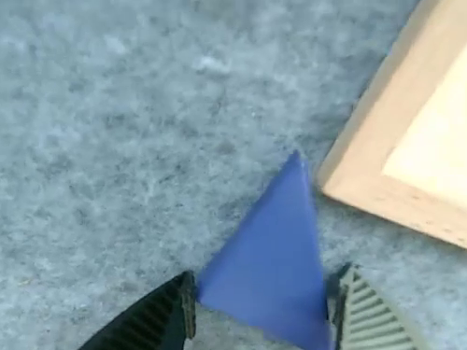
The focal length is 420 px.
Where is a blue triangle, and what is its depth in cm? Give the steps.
Location: (262, 279)
Edge pixels: (207, 267), (318, 255)
Apparent size = sqrt((318 - 207)**2 + (267 - 255)**2) = 112 px
Physical size ~ 3.0 cm
Distance from the camera = focal length * physical size / apparent size = 420 * 3.0 / 112 = 11.2 cm
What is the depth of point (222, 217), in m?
0.11
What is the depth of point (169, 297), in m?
0.11
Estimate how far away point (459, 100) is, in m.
0.09
